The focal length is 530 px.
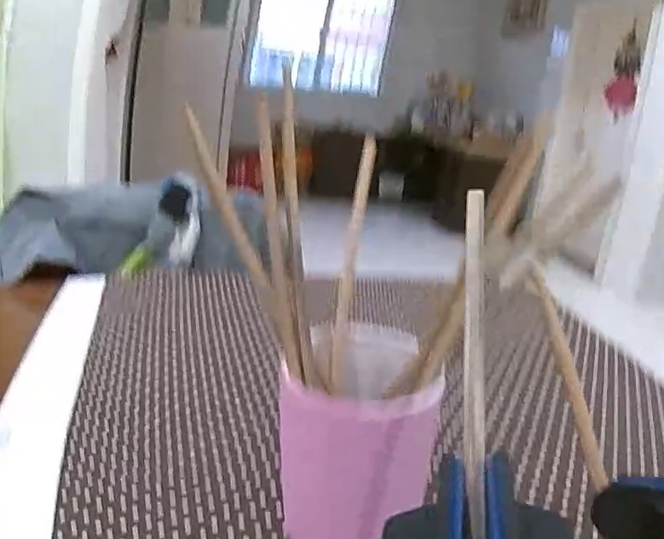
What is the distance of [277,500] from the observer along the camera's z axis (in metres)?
0.298

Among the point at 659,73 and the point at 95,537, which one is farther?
the point at 659,73

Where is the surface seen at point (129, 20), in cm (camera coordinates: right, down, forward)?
(-133.4, -154.2, 283.4)

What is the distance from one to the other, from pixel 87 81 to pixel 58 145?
0.271m

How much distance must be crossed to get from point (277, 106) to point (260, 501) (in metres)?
4.529

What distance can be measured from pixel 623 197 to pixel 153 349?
311.6cm

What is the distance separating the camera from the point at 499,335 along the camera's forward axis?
550mm

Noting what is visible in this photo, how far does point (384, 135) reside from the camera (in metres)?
4.563

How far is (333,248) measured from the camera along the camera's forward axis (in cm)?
323.1

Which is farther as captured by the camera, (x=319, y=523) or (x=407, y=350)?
(x=407, y=350)

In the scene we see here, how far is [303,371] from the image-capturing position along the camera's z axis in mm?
241

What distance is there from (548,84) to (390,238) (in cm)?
175.7

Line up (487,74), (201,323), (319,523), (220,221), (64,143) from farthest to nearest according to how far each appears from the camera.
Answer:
(487,74)
(64,143)
(220,221)
(201,323)
(319,523)

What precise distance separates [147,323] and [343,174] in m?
4.051

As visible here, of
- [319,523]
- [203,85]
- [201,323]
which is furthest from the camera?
[203,85]

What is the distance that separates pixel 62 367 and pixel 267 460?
0.214 meters

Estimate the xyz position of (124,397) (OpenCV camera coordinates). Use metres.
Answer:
(-0.169, 0.093, 0.385)

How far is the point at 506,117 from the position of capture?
4163mm

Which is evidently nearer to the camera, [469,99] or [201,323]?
[201,323]

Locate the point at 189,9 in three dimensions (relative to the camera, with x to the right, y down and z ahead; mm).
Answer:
(-1034, -1714, 3109)

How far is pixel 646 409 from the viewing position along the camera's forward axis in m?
0.419

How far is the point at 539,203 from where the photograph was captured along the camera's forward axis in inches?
143.29

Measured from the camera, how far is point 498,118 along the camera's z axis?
4.232 m
